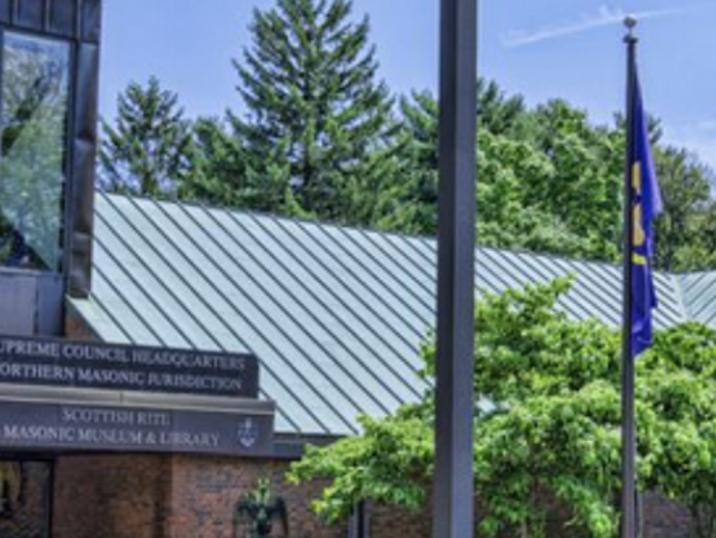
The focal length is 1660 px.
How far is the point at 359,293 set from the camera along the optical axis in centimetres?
2806

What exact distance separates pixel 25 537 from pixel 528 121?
37.6 meters

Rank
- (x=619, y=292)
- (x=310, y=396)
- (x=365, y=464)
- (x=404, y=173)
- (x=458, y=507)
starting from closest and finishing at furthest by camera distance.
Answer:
(x=458, y=507) → (x=365, y=464) → (x=310, y=396) → (x=619, y=292) → (x=404, y=173)

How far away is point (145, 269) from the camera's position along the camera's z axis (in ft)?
84.7

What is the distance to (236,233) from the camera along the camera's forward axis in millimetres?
28462

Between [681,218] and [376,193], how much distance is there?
1240cm

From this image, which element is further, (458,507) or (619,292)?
(619,292)

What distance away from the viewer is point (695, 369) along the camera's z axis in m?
23.5

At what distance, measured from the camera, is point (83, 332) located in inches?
927

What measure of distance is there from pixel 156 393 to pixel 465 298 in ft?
44.8

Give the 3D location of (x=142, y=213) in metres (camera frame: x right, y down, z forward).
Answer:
(-3.60, -0.93, 27.84)

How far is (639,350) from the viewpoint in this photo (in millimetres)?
17975

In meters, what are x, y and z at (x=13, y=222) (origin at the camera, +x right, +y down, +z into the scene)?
(-4.95, -0.67, 23.93)

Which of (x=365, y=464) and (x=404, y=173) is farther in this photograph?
(x=404, y=173)

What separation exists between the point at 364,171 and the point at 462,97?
169 feet

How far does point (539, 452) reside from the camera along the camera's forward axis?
19727 millimetres

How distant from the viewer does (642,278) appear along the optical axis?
18014 millimetres

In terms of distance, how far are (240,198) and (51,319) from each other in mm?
34705

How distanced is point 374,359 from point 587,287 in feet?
25.4

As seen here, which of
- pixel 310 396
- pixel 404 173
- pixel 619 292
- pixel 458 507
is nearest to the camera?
pixel 458 507

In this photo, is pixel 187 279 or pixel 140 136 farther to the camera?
pixel 140 136

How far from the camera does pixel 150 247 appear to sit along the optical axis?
1048 inches

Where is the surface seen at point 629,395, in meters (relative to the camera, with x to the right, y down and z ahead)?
(2.86, 1.33, 17.59)
